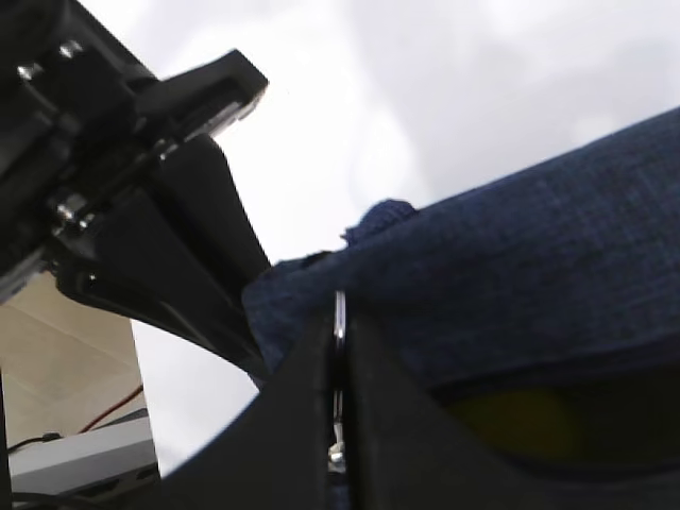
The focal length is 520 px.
| the point at [447, 487] depth value | 58 millimeters |
| closer to viewer the point at [108, 240] vs the point at [540, 20] | the point at [108, 240] |
| the point at [264, 430] or the point at [135, 405] farther away | the point at [135, 405] |
| the point at [407, 68] distance to camera | 425 millimeters |
| the point at [37, 448] z distance from camera | 692 millimeters |
